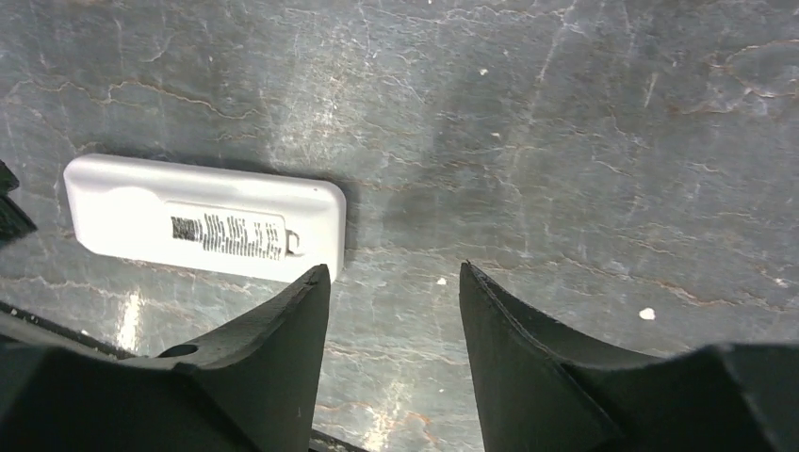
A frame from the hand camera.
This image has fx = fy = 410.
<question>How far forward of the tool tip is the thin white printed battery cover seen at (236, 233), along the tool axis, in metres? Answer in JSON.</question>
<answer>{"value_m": 0.030}</answer>
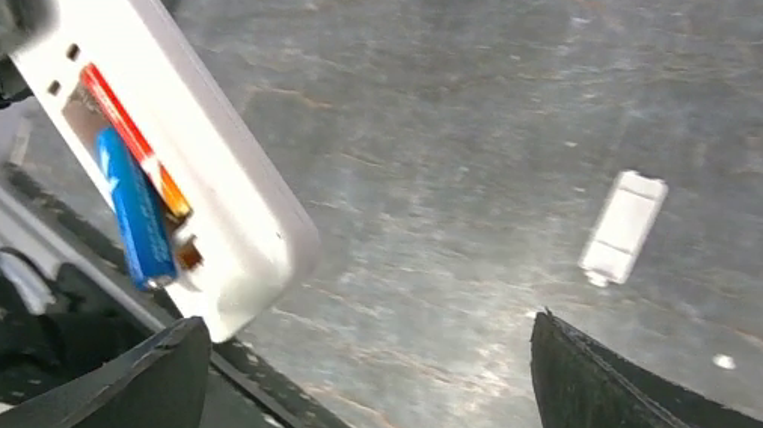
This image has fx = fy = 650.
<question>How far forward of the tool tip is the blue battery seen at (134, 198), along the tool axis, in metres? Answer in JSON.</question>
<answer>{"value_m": 0.029}</answer>
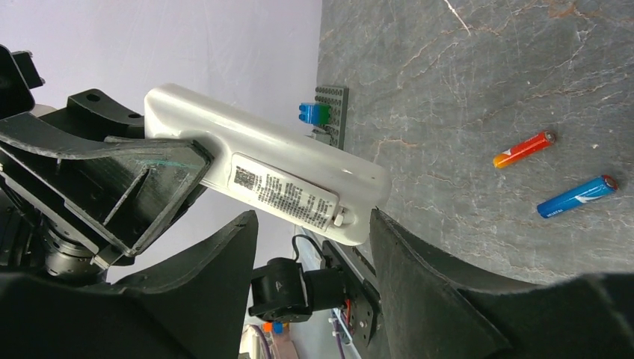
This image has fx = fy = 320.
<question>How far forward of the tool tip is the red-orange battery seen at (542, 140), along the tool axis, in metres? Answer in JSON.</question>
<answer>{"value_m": 0.071}</answer>
